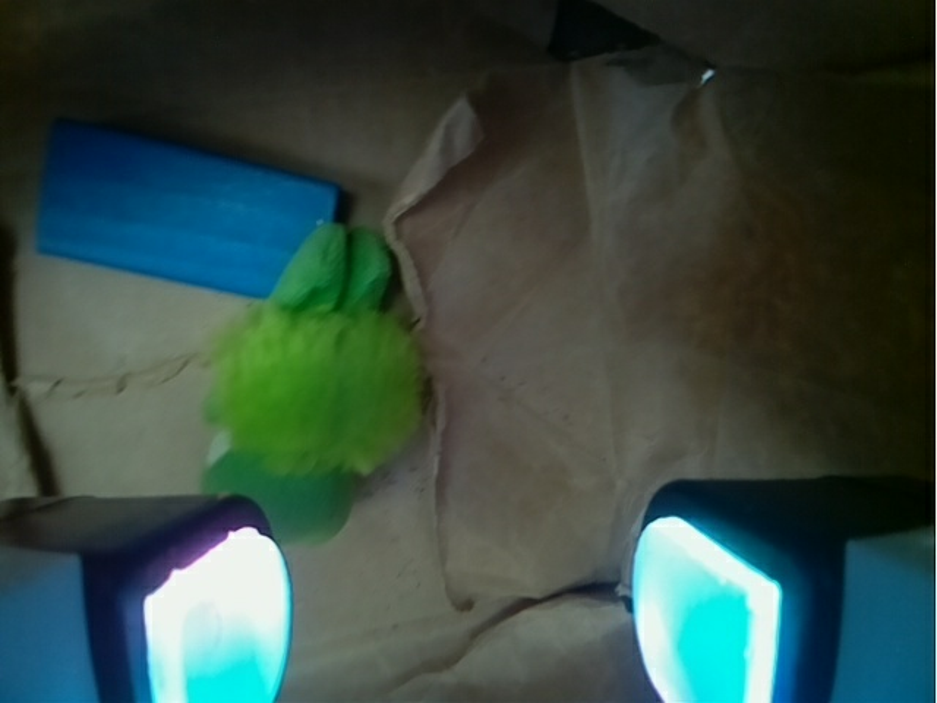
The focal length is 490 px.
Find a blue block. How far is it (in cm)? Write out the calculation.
Location: (135, 204)
Edges: (171, 278), (198, 151)
Size in pixels = √((198 − 171)² + (278 − 151)²) = 130 px
Physical size ≈ 2.7 cm
Distance from the camera = focal length × physical size / size in pixels = 490 × 2.7 / 130 = 10.2 cm
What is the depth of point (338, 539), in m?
0.134
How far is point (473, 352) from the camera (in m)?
0.128
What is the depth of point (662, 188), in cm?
12.5
